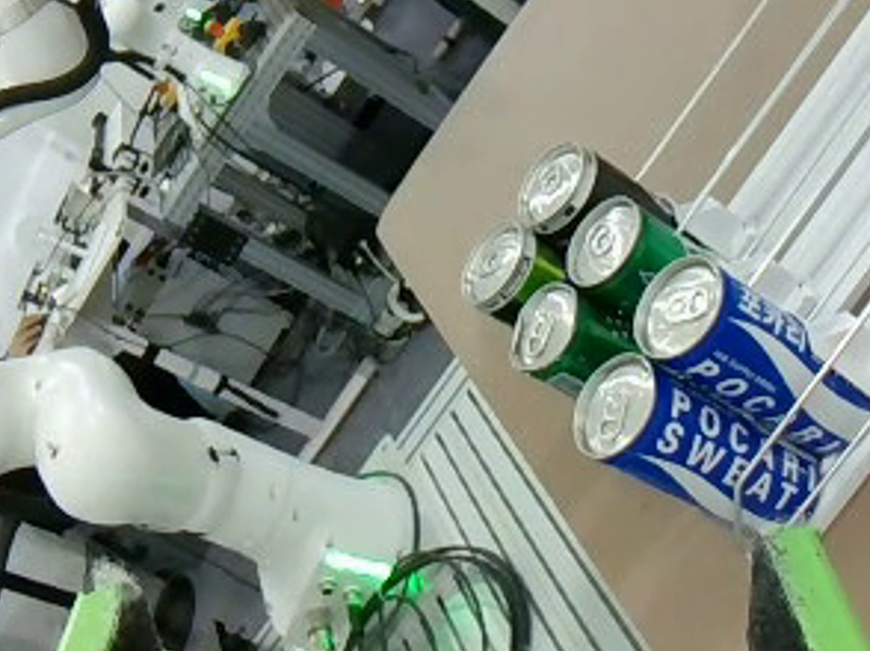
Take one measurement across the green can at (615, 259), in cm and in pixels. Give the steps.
Actual size ≈ 5.2 cm
Edge pixels: (584, 295), (652, 217)
Size in pixels = sqrt((652 - 584)^2 + (295 - 217)^2) = 103 px
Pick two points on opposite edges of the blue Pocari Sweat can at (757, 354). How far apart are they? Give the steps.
Actual size ≈ 5.1 cm
Edge pixels: (725, 402), (786, 312)
Size in pixels = sqrt((786 - 725)^2 + (402 - 312)^2) = 109 px
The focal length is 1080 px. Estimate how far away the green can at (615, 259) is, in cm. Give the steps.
Distance from the camera = focal length * actual size / size in pixels = 1080 * 5.2 / 103 = 54.5 cm
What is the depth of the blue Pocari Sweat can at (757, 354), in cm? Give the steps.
Distance from the camera = focal length * actual size / size in pixels = 1080 * 5.1 / 109 = 50.5 cm
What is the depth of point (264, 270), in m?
2.792
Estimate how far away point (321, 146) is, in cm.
286.4
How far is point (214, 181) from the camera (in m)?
2.837
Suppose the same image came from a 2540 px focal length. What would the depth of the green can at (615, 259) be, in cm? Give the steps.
Distance from the camera = focal length * actual size / size in pixels = 2540 * 5.2 / 103 = 128.2 cm
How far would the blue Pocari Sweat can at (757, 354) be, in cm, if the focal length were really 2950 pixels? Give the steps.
Distance from the camera = focal length * actual size / size in pixels = 2950 * 5.1 / 109 = 138.0 cm
